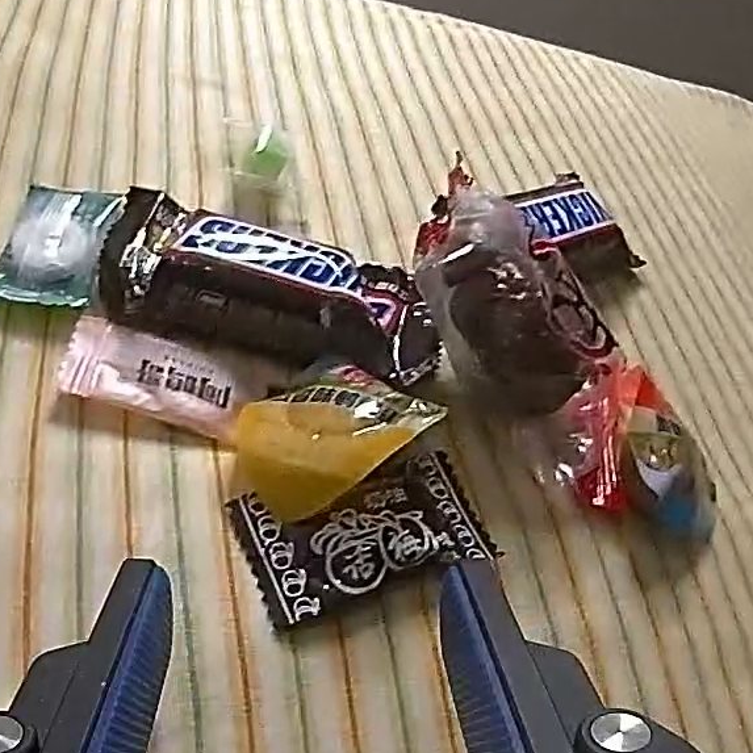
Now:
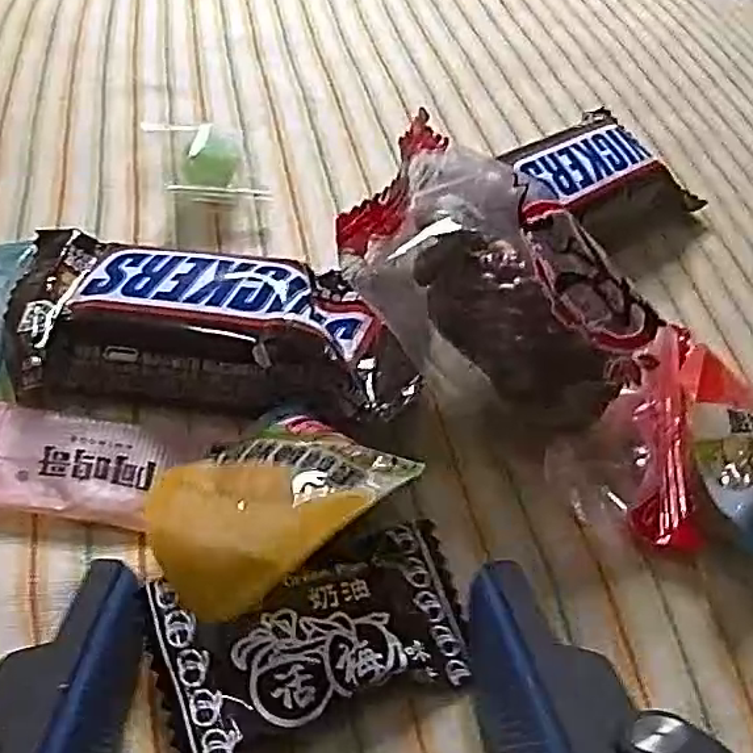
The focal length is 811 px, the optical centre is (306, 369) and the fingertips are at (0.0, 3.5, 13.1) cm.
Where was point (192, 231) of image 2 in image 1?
[247, 211]
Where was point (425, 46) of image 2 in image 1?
[431, 91]
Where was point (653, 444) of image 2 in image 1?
[594, 435]
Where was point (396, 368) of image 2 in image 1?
[424, 344]
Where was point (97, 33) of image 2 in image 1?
[158, 22]
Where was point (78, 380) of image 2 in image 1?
[169, 313]
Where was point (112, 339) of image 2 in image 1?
[205, 285]
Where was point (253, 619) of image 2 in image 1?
[324, 517]
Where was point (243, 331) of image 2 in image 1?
[312, 297]
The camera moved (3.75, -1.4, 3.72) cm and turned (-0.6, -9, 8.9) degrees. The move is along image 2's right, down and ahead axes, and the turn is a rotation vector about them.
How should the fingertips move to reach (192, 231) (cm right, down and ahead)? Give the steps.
In image 1: (247, 211)
Lens distortion: small
Corrected for the turn = (247, 211) rotated by (0.6, 9, -8.9) degrees = (350, 204)
Disparity in x = 350 - 192 = 158 px
Pixels from centre = 350 - 306 = 44 px
Depth = (focal length * move right - pixels from centre * move ahead) / disparity = (811 * 3.75 - 44 * 3.72) / 158 = (3041.25 - 163.68) / 158 = 2877.57 / 158 = 18.2 cm
Right of the camera = (x - centre x) * depth / focal length = (192 - 306) * 18.2 / 811 = -2.6 cm
Down from the camera = (y - centre y) * depth / focal length = (231 - 369) * 18.2 / 811 = -3.1 cm
Offset = (right, down, depth) - fingertips = (-2.6, -3.1, 18.2) - (0.0, 3.5, 13.1) = (-2.6, -6.6, 5.1) cm
Would closing now pinch that exact spot? no
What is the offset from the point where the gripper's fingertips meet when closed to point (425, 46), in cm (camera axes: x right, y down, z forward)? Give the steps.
In image 1: (431, 91)
Lens distortion: significant, but it mostly cancels in the depth
Corrected for the turn = (431, 91) rotated by (0.6, 9, -8.9) degrees = (518, 45)
Disparity in x = 518 - 425 = 93 px
Pixels from centre = 518 - 306 = 212 px
Depth = (focal length * move right - pixels from centre * move ahead) / disparity = (811 * 3.75 - 212 * 3.72) / 93 = (3041.25 - 788.64) / 93 = 2252.61 / 93 = 24.2 cm
Right of the camera: about 3.8 cm
Down from the camera: about -10.3 cm
Offset = (right, down, depth) - fingertips = (3.8, -10.3, 24.2) - (0.0, 3.5, 13.1) = (3.8, -13.8, 11.1) cm
Would closing now pinch that exact spot? no
